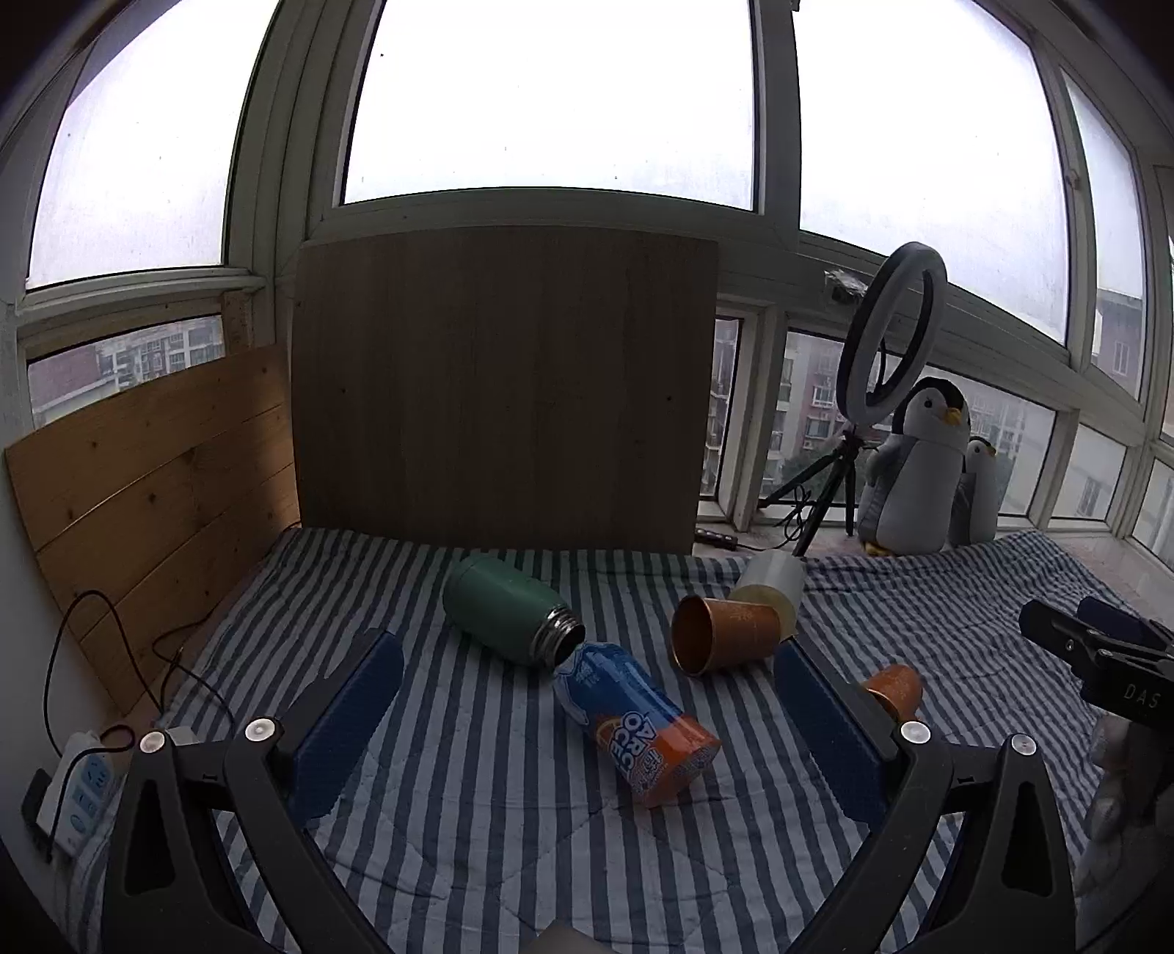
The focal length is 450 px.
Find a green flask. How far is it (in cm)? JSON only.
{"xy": [503, 607], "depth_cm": 36.9}
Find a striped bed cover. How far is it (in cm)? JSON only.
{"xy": [478, 823], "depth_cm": 23.3}
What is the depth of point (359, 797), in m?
0.232
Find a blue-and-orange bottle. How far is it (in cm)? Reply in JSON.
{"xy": [658, 746], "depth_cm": 24.7}
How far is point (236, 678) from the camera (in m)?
0.296
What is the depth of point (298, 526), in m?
0.554
